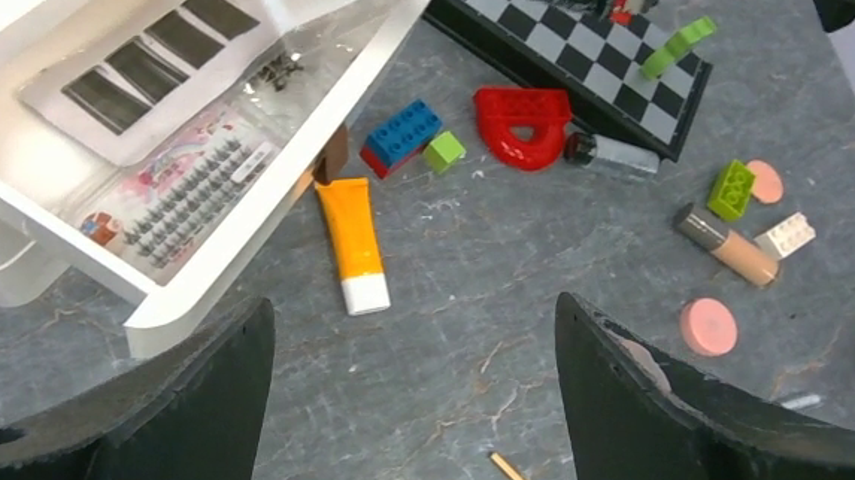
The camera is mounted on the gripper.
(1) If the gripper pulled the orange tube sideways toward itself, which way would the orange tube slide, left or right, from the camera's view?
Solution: right
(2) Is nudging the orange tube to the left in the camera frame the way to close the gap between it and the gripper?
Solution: no
